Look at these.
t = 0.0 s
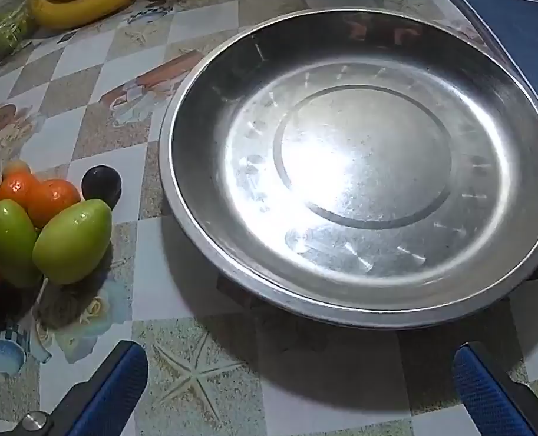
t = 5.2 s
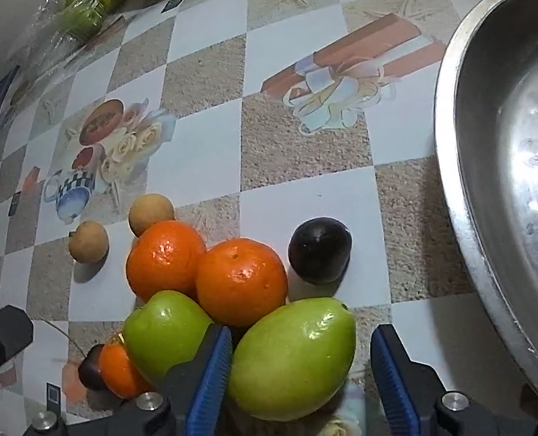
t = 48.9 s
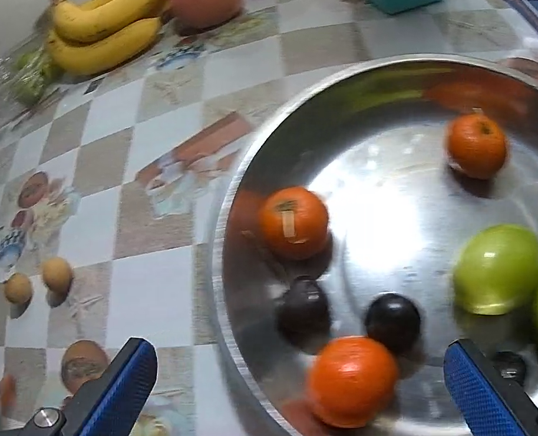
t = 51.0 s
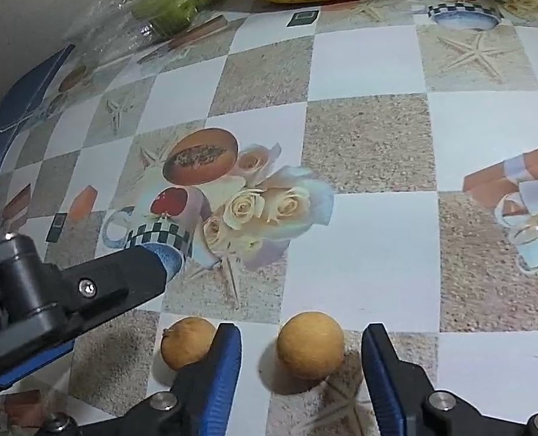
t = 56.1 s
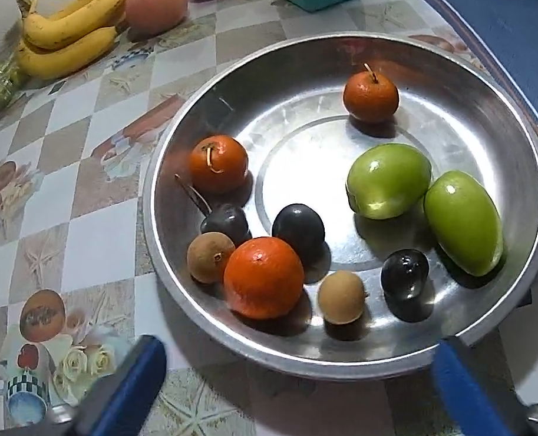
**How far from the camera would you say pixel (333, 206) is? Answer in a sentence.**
From the look of it, pixel (333, 206) is 8.3 inches from the camera.

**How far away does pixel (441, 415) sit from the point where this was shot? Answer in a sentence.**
Relative to the camera, pixel (441, 415) sits at a depth of 5.5 inches.

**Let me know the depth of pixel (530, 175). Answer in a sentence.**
Looking through the camera, pixel (530, 175) is about 6.4 inches away.

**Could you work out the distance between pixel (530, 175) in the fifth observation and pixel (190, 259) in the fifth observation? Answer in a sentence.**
The distance separating pixel (530, 175) in the fifth observation and pixel (190, 259) in the fifth observation is roughly 7.5 inches.

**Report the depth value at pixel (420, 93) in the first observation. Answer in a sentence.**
In camera coordinates, pixel (420, 93) in the first observation has a depth of 9.1 inches.

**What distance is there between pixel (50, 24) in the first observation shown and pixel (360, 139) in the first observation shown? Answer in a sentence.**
Measured point to point, pixel (50, 24) in the first observation shown and pixel (360, 139) in the first observation shown are 16.5 inches apart.

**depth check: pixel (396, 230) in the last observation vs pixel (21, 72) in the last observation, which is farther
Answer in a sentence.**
Between pixel (21, 72) in the last observation and pixel (396, 230) in the last observation, the one that lies farther from the camera is pixel (21, 72) in the last observation.

